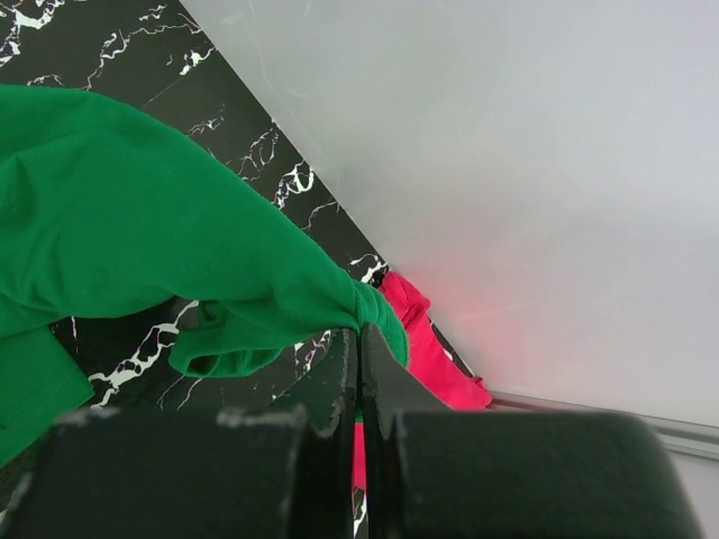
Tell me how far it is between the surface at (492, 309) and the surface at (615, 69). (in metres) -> ~0.280 metres
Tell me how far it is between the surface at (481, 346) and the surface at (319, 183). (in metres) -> ~0.285 metres
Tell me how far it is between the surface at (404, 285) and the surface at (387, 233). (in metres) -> ~0.075 metres
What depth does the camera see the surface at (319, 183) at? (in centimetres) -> ~44.3 centimetres
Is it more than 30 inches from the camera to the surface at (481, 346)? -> no
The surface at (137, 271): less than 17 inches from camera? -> yes
